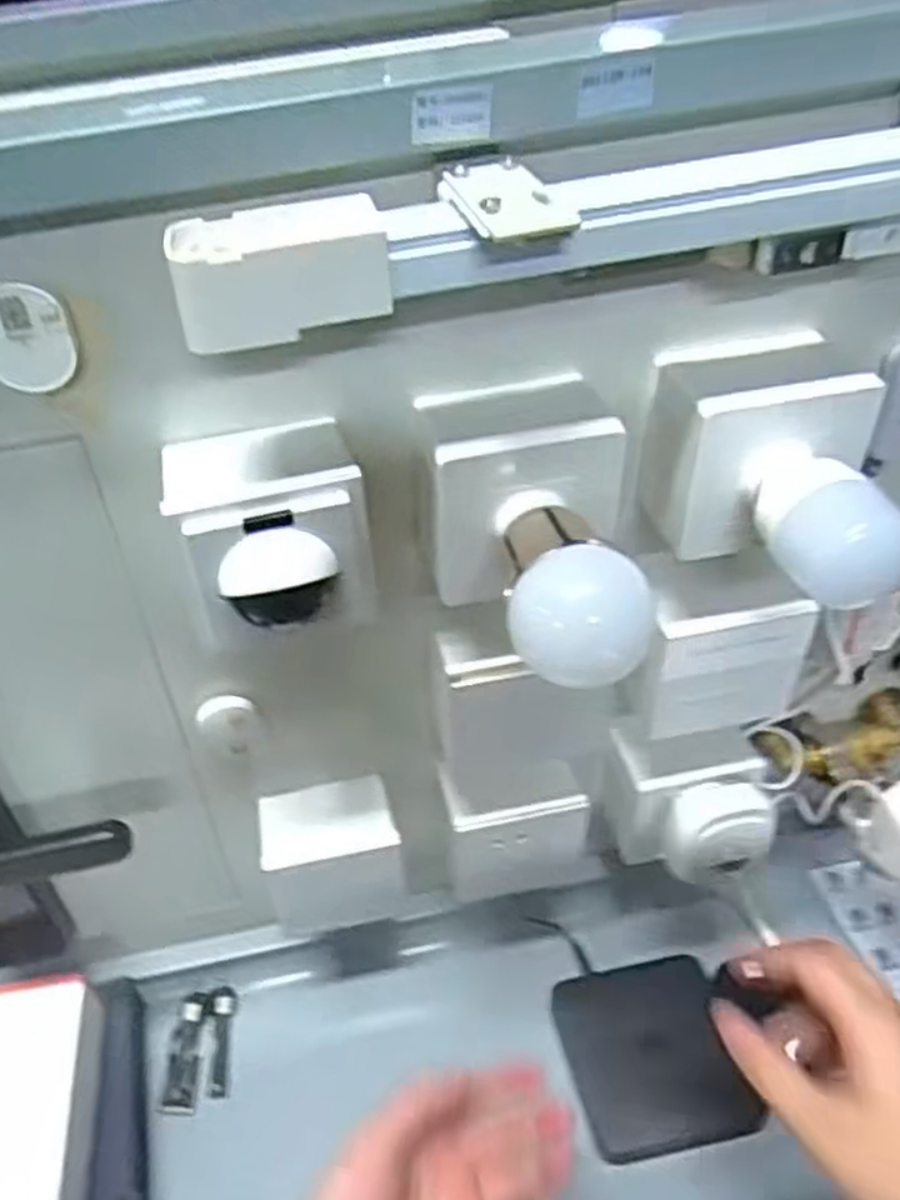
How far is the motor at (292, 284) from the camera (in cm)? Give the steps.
Edge pixels: (174, 293), (388, 256)
Physical size ≈ 8.2 cm
Apparent size = √((388 - 174)² + (293 - 256)²) = 217 px
Focal length ≈ 910 px
Depth = focal length · physical size / apparent size = 910 · 8.2 / 217 = 34.4 cm
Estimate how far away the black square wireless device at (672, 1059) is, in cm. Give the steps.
Edge pixels: (627, 965), (688, 1151)
Physical size ≈ 13.2 cm
Apparent size = √((688 - 627)² + (1151 - 965)²) = 196 px
Depth = focal length · physical size / apparent size = 910 · 13.2 / 196 = 61.3 cm
